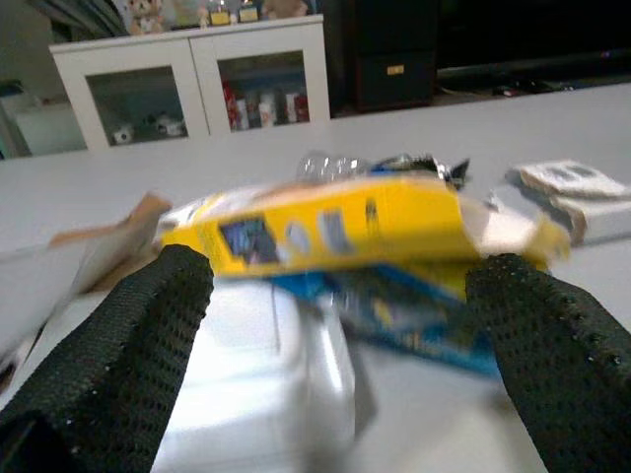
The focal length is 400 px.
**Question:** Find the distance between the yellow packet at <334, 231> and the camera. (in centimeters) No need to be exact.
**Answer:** 15cm

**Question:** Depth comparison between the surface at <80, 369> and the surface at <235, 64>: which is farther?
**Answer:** the surface at <235, 64>

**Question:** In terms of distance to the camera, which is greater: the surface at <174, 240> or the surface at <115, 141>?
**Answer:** the surface at <115, 141>

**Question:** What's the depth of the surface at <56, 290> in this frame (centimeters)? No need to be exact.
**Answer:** 18cm

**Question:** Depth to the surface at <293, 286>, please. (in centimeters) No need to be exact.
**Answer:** 20cm

